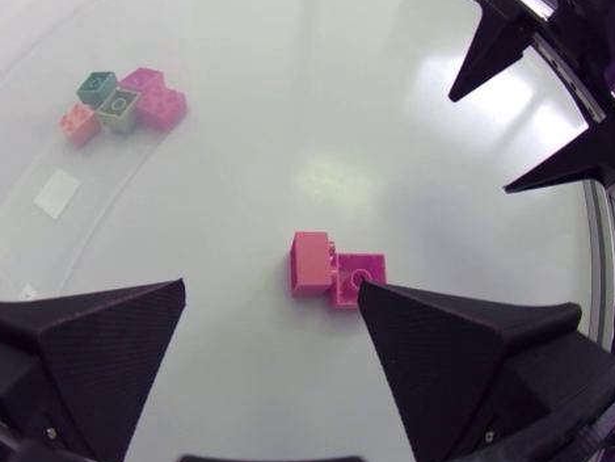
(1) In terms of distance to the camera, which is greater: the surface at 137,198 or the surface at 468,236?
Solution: I'd go with the surface at 468,236.
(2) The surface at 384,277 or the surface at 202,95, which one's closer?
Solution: That's the surface at 384,277.
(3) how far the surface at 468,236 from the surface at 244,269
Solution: Straight line: 0.183 m.
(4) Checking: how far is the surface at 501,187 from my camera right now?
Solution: Roughly 0.256 m.
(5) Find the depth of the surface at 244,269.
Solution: Depth: 0.190 m.
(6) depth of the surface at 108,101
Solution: It's roughly 0.200 m from the lens.
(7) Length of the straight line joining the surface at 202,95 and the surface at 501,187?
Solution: They're about 0.310 m apart.
